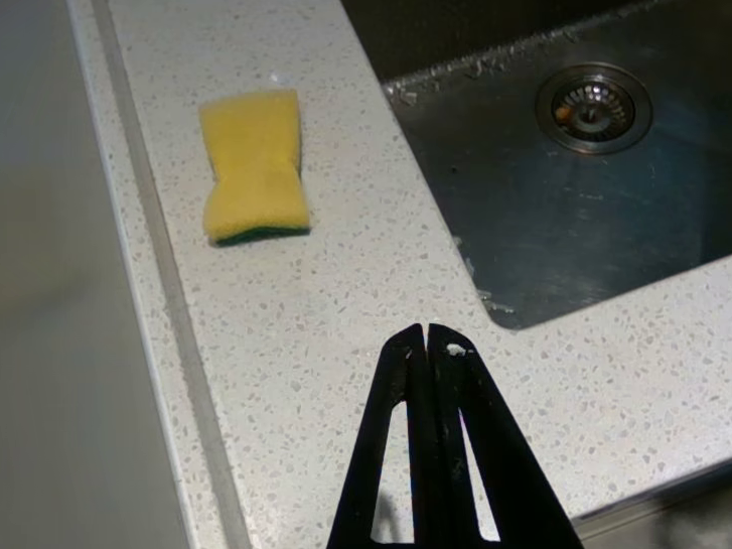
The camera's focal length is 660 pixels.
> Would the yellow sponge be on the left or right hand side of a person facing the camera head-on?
Right
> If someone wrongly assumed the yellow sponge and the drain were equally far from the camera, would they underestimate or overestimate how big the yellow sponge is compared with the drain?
Overestimate
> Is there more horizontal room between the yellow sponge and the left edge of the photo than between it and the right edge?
No
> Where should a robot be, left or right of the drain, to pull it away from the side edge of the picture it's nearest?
Left
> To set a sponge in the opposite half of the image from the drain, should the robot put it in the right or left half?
Left
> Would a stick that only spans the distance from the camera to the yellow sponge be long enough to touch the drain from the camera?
No
